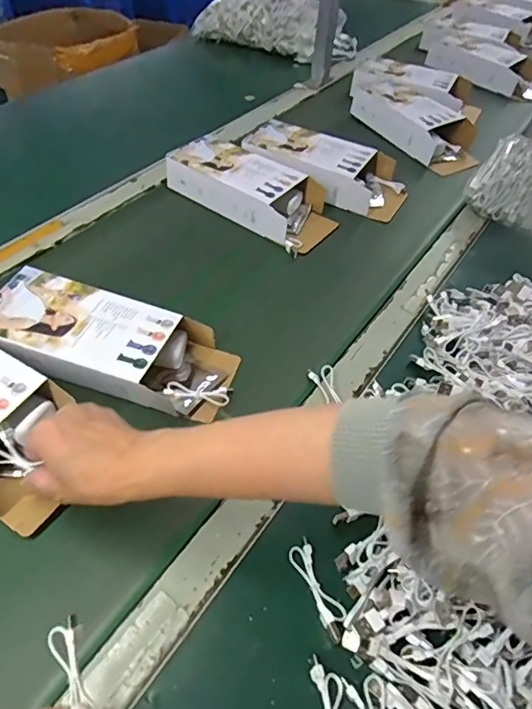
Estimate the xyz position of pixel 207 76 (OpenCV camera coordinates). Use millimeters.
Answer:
(-143, -683, 1229)

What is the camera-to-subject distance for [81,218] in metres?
0.692

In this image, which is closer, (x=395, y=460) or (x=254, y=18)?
(x=395, y=460)

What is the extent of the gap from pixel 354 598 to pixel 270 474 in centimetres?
13.9

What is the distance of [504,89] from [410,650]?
112.3 cm

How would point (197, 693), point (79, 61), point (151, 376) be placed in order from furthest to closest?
1. point (79, 61)
2. point (151, 376)
3. point (197, 693)

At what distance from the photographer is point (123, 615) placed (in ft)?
1.235

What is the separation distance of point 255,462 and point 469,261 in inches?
24.64

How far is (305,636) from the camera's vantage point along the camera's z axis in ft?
1.219

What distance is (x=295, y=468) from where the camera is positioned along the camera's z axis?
12.26 inches

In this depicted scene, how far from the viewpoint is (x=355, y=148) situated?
2.542 ft

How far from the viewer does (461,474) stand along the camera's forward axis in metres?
0.260

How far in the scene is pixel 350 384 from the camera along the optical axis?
20.99 inches

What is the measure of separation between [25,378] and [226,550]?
231 millimetres

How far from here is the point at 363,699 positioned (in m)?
0.340

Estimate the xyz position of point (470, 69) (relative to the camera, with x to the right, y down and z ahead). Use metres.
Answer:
(0.450, -0.625, 1.096)

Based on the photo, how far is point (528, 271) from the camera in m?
0.751

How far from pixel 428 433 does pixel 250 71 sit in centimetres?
115.3

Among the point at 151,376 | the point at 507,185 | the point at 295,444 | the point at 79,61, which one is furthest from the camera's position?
the point at 79,61

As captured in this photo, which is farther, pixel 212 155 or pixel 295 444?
pixel 212 155

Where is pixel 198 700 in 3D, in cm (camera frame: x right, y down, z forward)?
(-4.6, 23.6, 34.0)

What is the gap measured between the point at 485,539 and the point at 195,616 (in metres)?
0.231

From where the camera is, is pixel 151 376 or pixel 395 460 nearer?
pixel 395 460
